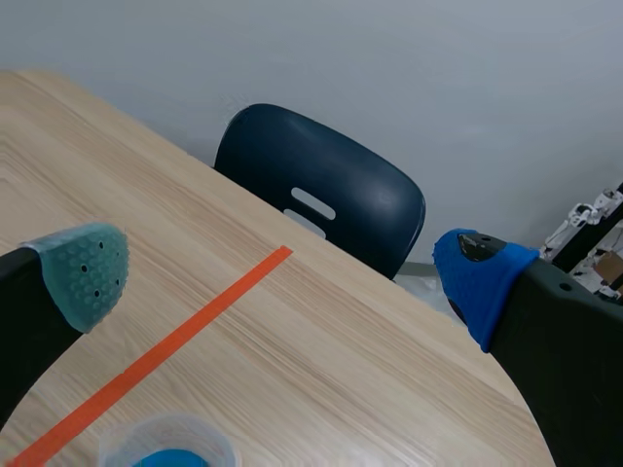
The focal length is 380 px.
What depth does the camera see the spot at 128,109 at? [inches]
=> roughly 40.7 in
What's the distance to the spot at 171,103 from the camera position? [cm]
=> roughly 105.8 cm
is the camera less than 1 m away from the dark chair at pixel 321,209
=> yes
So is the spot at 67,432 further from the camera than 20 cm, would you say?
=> yes
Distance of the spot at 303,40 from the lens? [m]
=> roughly 1.010 m
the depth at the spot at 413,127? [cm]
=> roughly 127.2 cm
